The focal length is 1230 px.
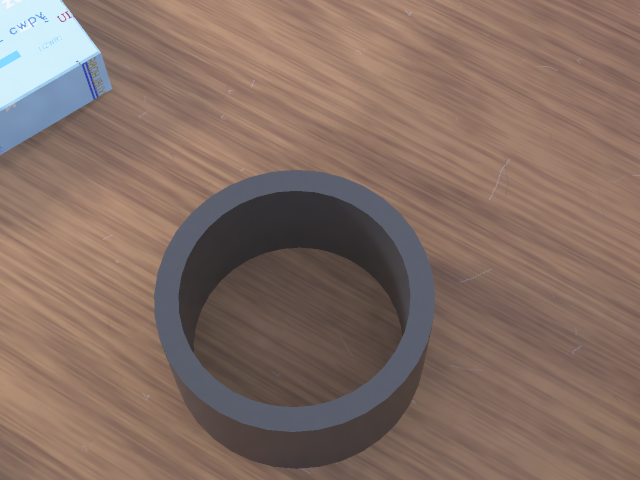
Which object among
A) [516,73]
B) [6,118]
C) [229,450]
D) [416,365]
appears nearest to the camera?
[416,365]

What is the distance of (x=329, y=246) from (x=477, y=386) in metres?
0.075

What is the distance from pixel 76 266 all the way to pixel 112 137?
0.056 meters

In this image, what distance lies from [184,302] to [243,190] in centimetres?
4.3

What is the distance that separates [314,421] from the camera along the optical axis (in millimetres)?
386

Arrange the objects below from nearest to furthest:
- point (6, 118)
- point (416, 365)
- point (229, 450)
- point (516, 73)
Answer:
1. point (416, 365)
2. point (229, 450)
3. point (6, 118)
4. point (516, 73)

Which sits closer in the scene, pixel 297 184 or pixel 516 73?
pixel 297 184

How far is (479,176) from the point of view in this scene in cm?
47.5

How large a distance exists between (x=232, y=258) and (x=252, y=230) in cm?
1.7

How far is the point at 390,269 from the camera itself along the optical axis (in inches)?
17.05

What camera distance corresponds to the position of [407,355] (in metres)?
0.395

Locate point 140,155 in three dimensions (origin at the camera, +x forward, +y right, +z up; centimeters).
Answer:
(48.0, -7.0, 3.3)

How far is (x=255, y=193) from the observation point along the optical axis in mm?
419

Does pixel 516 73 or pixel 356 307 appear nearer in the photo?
pixel 356 307

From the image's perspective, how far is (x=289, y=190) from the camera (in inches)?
16.51

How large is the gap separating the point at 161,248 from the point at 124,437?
0.240 feet

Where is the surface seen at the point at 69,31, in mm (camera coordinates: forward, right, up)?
(470, -96, 80)

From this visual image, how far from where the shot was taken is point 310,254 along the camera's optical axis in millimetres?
462

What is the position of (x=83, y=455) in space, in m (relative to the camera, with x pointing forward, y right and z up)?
(0.431, -0.083, -0.075)

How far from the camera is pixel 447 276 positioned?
18.02 inches

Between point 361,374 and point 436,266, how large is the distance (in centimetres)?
5.1

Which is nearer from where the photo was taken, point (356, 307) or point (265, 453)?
point (265, 453)

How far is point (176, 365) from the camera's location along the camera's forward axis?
1.293ft
